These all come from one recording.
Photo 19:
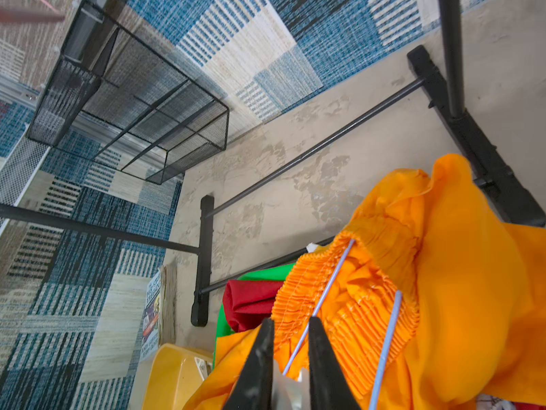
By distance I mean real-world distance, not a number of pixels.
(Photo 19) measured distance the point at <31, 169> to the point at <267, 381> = 80.2 centimeters
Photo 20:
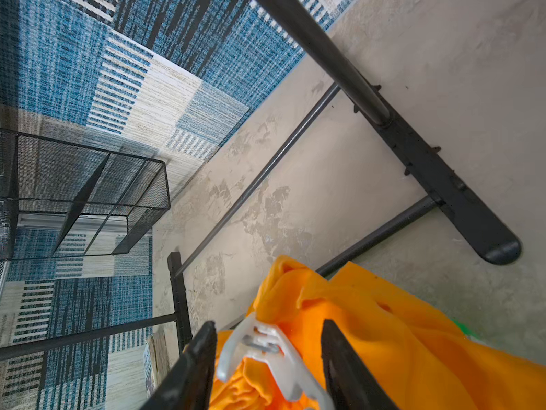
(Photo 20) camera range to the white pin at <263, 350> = 10.8 centimeters
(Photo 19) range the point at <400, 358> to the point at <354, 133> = 35.6 centimeters
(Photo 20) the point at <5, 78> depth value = 34.5 centimeters
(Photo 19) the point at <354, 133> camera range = 42.3 centimeters
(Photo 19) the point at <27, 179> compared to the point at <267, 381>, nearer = the point at <267, 381>
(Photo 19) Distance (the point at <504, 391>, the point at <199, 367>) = 49.8 centimeters
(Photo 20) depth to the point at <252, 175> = 44.7 centimeters
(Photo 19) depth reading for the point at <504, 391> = 13.9 centimeters
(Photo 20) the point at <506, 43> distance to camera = 21.0 centimeters
